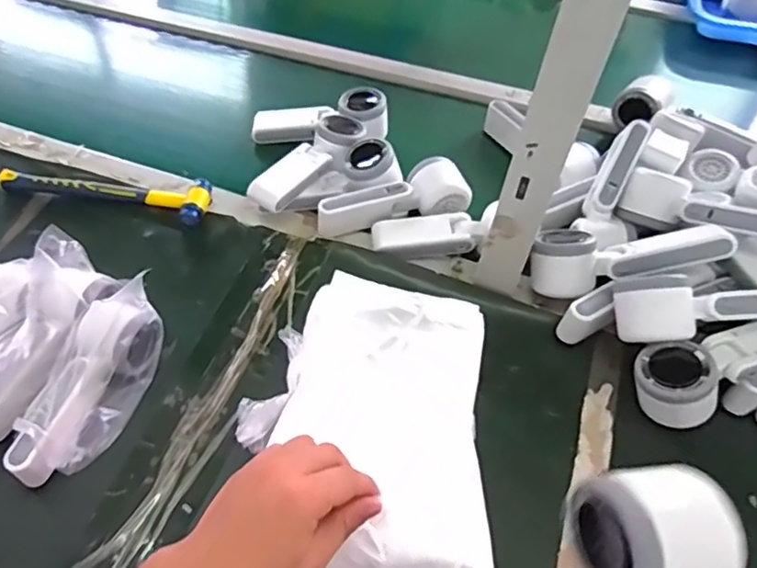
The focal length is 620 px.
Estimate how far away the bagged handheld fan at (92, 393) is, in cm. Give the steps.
Endpoints: (144, 273), (16, 478)
Physical size ≈ 20.3 cm
Size in the image = sqrt((144 - 16)^2 + (478 - 273)^2) = 242 px
Distance from the camera = focal length * physical size / size in the image = 620 * 20.3 / 242 = 52.0 cm
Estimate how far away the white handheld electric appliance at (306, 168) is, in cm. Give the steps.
Endpoints: (258, 205), (353, 118)
Physical size ≈ 14.7 cm
Size in the image = sqrt((353 - 258)^2 + (205 - 118)^2) = 129 px
Distance from the camera = focal length * physical size / size in the image = 620 * 14.7 / 129 = 70.7 cm
